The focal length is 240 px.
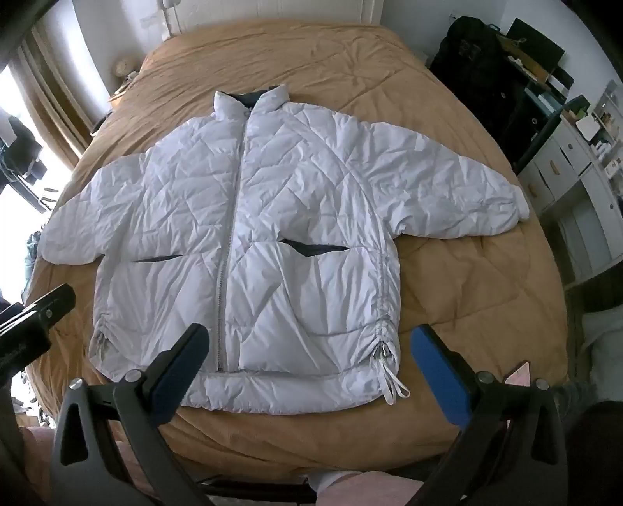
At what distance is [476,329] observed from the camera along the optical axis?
13.42 inches

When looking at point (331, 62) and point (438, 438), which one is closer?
point (438, 438)

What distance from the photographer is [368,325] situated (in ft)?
1.103

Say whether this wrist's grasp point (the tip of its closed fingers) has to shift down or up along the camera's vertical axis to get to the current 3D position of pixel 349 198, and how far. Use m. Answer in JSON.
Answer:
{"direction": "up", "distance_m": 0.144}

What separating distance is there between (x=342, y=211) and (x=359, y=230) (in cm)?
4.8

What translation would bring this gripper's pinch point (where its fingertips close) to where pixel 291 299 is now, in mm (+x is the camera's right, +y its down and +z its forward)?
(-24, 25, 224)

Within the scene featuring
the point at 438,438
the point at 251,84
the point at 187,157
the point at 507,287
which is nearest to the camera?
the point at 438,438

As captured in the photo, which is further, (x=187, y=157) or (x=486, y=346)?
(x=187, y=157)

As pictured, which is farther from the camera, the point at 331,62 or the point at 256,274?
the point at 331,62

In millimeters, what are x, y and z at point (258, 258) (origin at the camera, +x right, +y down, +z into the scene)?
(-76, 1, 377)

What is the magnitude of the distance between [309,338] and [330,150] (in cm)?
36.7

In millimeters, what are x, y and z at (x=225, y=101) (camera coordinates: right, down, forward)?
(-226, -433, 535)

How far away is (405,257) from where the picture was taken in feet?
1.306

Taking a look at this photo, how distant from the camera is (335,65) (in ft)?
2.179

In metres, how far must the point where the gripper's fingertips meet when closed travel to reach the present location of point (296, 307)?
0.225

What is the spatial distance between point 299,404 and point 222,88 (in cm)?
90.1

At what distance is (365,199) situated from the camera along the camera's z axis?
42.1 cm

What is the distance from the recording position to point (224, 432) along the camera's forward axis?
0.276 meters

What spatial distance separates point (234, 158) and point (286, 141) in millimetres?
119

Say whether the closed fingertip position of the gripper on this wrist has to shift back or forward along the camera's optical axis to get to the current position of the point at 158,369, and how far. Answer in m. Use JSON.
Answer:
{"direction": "back", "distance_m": 0.060}

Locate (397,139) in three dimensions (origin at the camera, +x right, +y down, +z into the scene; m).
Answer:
(0.203, -0.263, 0.466)

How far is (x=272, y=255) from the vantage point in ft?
1.239

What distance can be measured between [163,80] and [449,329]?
1.350 m

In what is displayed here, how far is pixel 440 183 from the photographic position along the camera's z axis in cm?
43.6

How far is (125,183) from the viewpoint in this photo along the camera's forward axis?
1.490 ft

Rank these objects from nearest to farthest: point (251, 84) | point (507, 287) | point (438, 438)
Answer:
point (438, 438) < point (507, 287) < point (251, 84)

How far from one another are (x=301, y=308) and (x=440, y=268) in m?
0.259
